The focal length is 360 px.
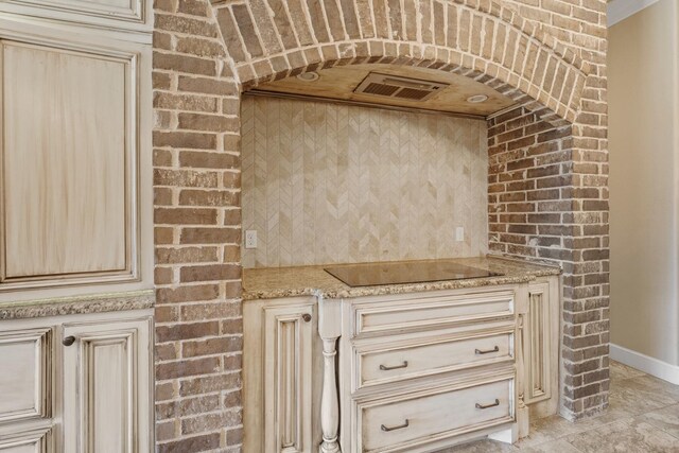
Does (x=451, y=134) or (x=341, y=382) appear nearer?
(x=341, y=382)

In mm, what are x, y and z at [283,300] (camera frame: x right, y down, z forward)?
(-263, 351, 1700)

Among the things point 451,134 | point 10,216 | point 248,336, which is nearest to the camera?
point 10,216

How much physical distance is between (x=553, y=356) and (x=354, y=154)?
6.14ft

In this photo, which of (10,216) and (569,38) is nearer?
(10,216)

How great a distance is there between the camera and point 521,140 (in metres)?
2.60

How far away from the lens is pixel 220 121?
1.52 metres

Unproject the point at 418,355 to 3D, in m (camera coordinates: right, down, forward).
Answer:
(0.41, 0.66, 1.84)

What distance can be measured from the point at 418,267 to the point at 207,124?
1.53 meters

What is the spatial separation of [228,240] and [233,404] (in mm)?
709

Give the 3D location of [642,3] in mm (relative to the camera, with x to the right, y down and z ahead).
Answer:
(2427, -1785, 2881)

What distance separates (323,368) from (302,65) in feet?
4.75

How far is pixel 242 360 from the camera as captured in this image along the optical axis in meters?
1.57

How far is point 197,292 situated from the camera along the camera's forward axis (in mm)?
1500

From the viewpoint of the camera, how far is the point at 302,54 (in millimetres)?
1627

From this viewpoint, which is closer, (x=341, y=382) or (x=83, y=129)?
(x=83, y=129)

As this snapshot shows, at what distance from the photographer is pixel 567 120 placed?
220cm

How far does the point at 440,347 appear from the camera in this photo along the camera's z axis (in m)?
1.88

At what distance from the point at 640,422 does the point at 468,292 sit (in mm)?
1455

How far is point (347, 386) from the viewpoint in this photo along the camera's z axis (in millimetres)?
1730

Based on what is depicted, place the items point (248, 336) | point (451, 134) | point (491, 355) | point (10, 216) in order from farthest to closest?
point (451, 134)
point (491, 355)
point (248, 336)
point (10, 216)

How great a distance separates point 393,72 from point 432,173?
3.11ft

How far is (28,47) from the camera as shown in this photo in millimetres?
1304
